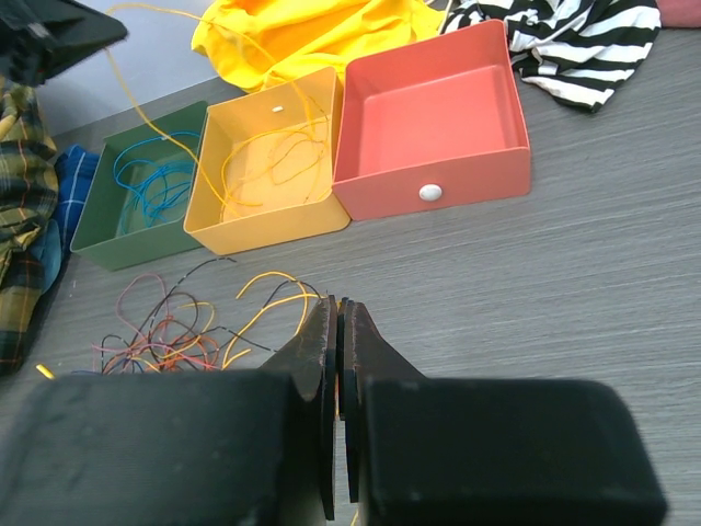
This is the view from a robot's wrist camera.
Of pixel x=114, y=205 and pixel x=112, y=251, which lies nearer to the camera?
Pixel x=112, y=251

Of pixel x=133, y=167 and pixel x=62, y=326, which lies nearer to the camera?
Pixel x=62, y=326

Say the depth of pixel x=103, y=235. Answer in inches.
23.1 inches

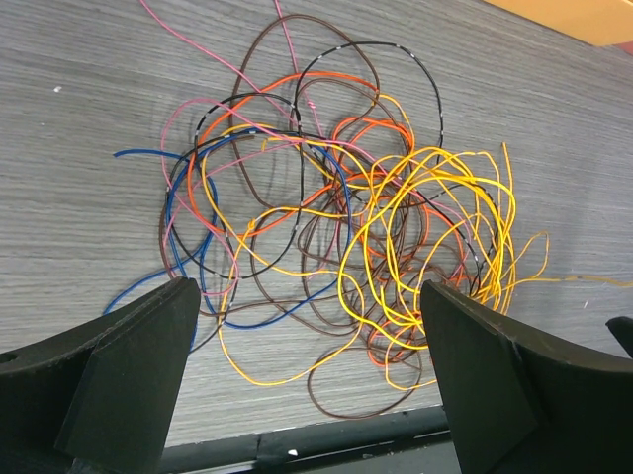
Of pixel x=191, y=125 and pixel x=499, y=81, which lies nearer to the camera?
Pixel x=191, y=125

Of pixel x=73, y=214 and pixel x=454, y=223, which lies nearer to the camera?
Pixel x=73, y=214

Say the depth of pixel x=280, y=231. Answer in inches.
9.9 inches

